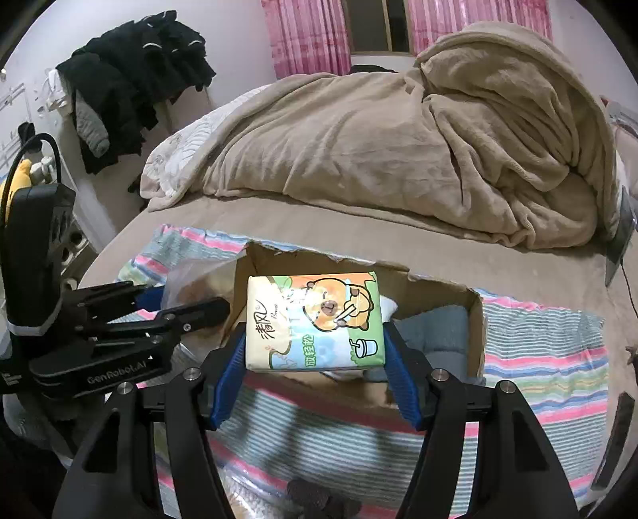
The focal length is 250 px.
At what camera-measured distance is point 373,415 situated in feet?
0.616

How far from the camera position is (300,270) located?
270mm

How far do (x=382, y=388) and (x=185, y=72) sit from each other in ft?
6.131

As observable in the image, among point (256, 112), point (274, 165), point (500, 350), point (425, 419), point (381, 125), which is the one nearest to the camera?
point (425, 419)

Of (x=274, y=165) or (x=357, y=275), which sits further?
(x=274, y=165)

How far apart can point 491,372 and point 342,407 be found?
0.160 m

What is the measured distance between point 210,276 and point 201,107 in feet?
6.469

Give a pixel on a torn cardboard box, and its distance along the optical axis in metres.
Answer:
[476,331], 0.174 metres

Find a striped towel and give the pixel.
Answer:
(530,359)

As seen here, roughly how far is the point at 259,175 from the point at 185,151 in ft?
0.987

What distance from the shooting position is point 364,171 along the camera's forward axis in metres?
0.390

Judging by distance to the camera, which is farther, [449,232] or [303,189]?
[303,189]

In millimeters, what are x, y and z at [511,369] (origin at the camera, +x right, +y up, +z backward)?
(221, -121, -190)

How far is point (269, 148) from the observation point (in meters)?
0.450

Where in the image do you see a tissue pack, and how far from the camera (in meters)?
(314,321), 0.105 meters

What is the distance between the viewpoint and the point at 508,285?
0.949 feet

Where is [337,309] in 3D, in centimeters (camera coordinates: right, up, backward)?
(1.0, -2.1, -10.8)

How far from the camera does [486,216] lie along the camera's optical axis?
32.9 centimetres

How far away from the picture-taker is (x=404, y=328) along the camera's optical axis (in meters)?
0.235

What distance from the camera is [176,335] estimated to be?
12.1 cm
